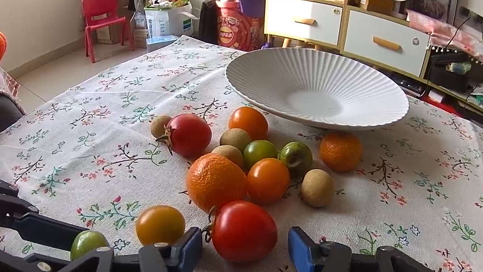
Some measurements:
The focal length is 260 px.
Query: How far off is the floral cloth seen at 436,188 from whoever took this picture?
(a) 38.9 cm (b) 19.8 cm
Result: (b) 19.8 cm
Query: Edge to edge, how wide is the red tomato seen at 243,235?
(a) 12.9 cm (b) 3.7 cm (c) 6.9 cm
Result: (b) 3.7 cm
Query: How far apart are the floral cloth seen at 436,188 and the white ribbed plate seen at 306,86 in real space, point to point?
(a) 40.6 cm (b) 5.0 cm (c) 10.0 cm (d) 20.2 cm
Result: (d) 20.2 cm
